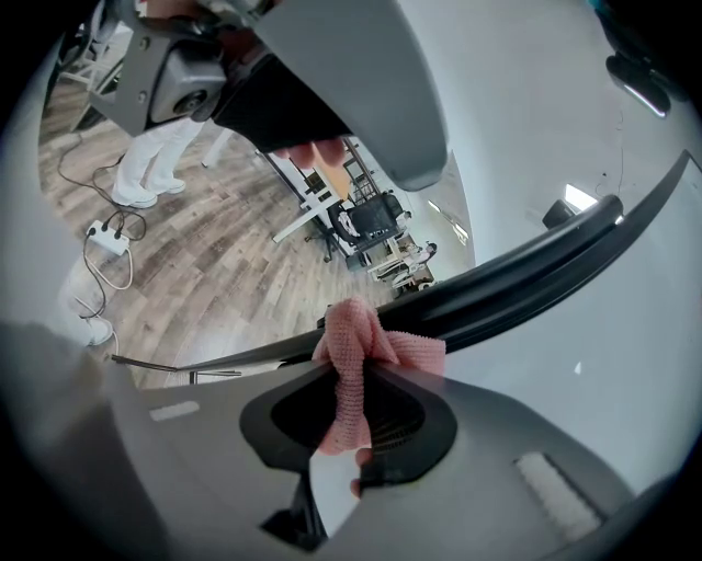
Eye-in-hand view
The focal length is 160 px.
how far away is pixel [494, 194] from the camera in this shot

202 centimeters

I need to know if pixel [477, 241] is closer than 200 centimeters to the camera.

no

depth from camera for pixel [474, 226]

238 centimeters

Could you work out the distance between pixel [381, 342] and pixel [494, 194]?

325 centimeters

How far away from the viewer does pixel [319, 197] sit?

229 centimeters

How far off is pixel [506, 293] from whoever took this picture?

10 centimeters

